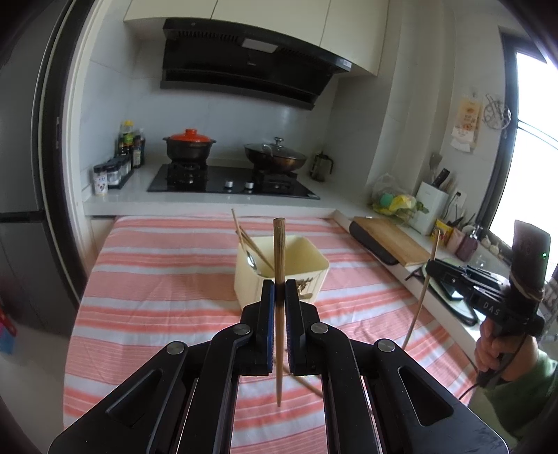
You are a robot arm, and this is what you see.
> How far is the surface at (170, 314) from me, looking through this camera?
The camera is 36 centimetres from the surface at (170, 314).
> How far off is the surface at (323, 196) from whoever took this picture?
Roughly 107 centimetres.
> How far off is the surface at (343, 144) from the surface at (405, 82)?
Around 56 centimetres, point to point.
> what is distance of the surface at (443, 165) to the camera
Depth: 89 centimetres.
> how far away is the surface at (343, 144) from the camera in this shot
The surface at (343, 144) sits about 119 centimetres away.
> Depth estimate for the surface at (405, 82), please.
Estimated at 80 centimetres.
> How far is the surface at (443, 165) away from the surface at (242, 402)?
approx 132 centimetres
